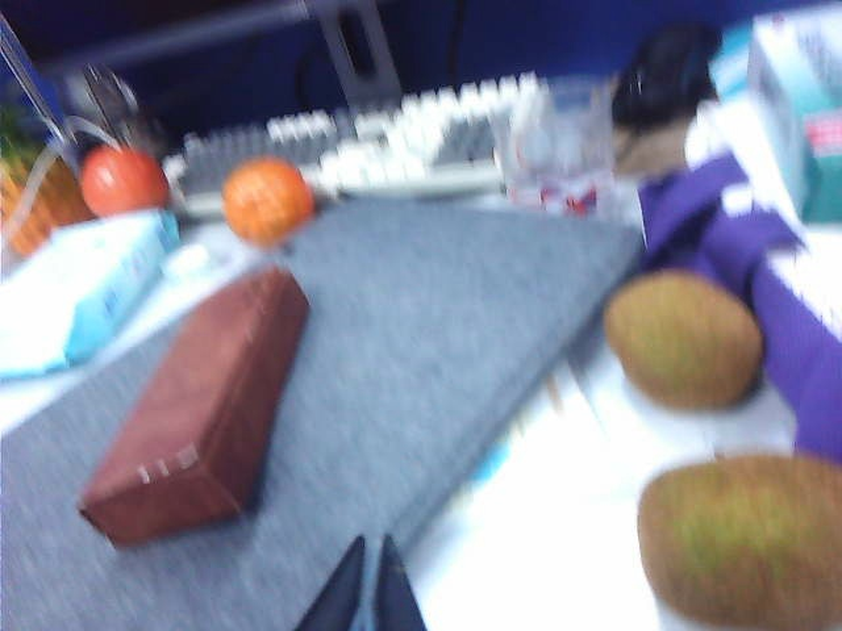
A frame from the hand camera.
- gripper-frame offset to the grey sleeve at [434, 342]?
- It's 8 mm right, 90 mm down and 190 mm forward.
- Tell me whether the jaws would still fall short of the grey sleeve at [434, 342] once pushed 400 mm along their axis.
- No
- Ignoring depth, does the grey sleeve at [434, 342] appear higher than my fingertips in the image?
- Yes.
